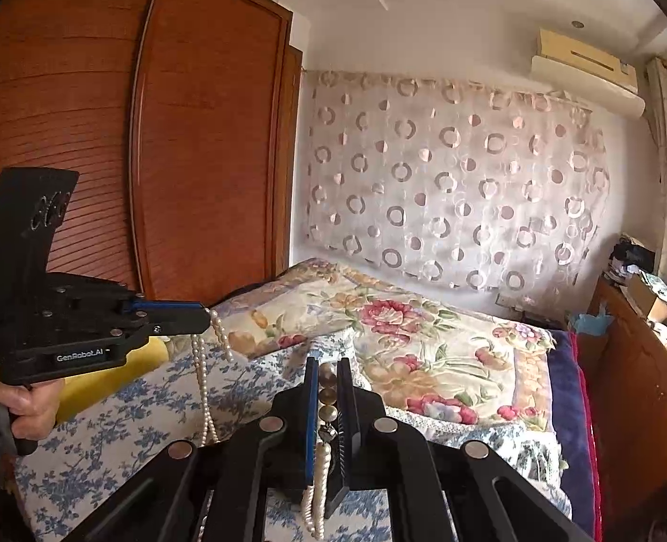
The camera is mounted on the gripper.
**Is pixel <511, 406> less than 200 cm from the camera?**
Yep

**What distance is the wooden wardrobe at <91, 164> from the camera at, in centimetres? Reply in plain English.**
Measured from the camera, the wooden wardrobe at <91, 164> is 60.2 cm away.

**Is distance camera to pixel <374, 310> smaller than 300 cm?**
Yep

**Which is the far one, pixel <110, 229> or pixel <531, 227>? Reply in plain English.**
Given pixel <110, 229> and pixel <531, 227>, the farther one from the lens is pixel <531, 227>.

**Distance of pixel <282, 372> from camera < 47 cm?**
Nope

**Pixel <183, 155> — depth, in centimetres? Reply in plain English.**
The distance between the lens and pixel <183, 155> is 87.9 cm.

